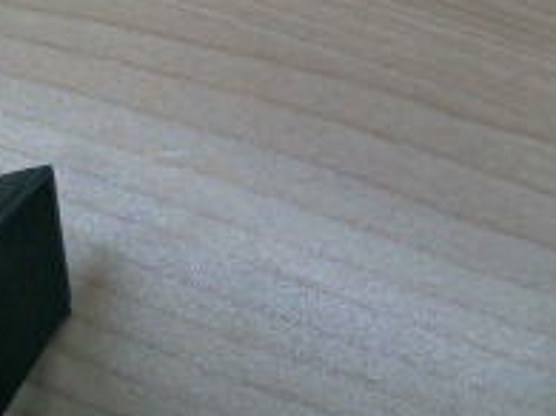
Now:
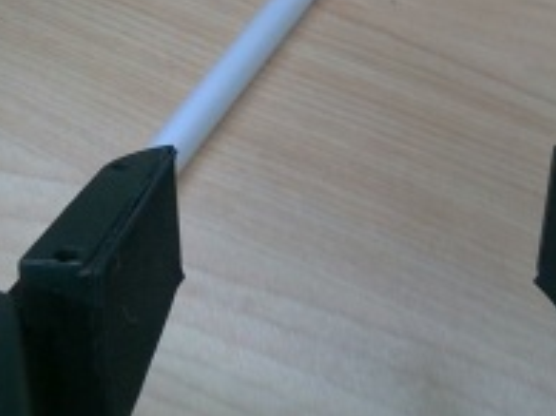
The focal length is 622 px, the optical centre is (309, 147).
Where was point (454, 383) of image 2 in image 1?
[306, 105]
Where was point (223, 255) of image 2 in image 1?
out of view
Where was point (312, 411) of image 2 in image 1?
[112, 150]
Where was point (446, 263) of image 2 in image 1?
out of view
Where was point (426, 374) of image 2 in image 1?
[269, 98]
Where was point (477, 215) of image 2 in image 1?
out of view
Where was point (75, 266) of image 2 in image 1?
on the gripper
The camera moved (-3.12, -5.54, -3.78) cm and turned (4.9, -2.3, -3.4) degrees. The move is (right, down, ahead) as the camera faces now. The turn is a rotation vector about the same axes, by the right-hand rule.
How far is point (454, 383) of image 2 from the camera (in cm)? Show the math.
Match in image 1: (306, 105)
Lens distortion: small
Corrected for the turn = (306, 105) rotated by (-4.9, 2.3, 3.4) degrees = (332, 159)
Parallax in y = 159 − 383 = -224 px
Pixels from centre = 159 − 147 = 12 px
Depth = (focal length × move down − pixels from centre × move ahead) / parallax = (622 × (-5.54) − 12 × (-3.78)) / (-224) = (-3445.88 − (-45.36)) / (-224) = -3400.52 / (-224) = 15.2 cm
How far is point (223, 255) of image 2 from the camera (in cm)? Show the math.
Match in image 1: out of view, so can't triangulate
Depth ≈ 16.9 cm
